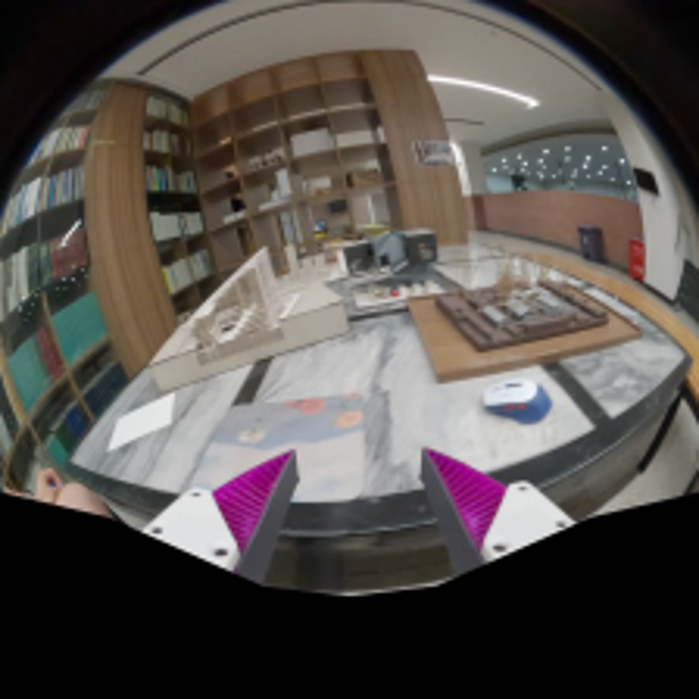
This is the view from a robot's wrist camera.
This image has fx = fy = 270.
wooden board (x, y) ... (463, 357)
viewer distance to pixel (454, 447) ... 0.31 metres
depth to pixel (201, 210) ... 2.51 metres
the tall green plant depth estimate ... not in this picture
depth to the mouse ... 0.31 metres
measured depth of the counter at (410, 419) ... 0.38 metres
